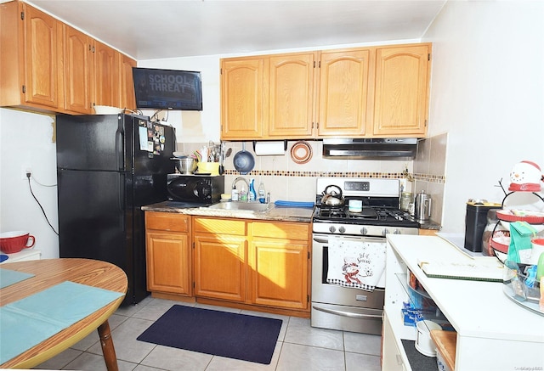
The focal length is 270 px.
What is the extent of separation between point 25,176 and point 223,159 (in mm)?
1666

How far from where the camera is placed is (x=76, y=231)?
2.38 m

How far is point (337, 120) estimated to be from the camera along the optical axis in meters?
2.34

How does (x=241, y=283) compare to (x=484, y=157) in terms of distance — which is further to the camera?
(x=241, y=283)

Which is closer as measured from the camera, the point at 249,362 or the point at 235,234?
the point at 249,362

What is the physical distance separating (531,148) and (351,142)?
4.38 ft

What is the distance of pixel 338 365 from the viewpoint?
1.73m

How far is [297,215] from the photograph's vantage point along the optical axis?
216cm

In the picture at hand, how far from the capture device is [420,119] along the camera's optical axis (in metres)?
2.21

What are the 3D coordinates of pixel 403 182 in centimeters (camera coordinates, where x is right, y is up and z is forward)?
(125, 2, 255)

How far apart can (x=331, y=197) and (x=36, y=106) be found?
2.42 metres

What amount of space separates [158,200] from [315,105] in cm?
177

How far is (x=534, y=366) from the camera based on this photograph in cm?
60

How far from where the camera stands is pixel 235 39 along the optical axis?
2.48m

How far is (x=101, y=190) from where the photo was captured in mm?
2271

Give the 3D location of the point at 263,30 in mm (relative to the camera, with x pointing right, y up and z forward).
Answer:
(-77, 1342, 2305)

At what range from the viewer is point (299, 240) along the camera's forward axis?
7.00 ft

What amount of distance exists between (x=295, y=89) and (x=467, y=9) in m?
1.27

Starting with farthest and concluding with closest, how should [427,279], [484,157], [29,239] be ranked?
[29,239], [484,157], [427,279]

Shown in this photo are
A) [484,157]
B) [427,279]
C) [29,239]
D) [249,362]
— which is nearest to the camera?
[427,279]

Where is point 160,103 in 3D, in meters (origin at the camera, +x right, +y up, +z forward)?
(-1.12, 0.82, 2.68)

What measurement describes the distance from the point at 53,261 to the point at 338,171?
2265 mm

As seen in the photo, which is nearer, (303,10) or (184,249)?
(303,10)
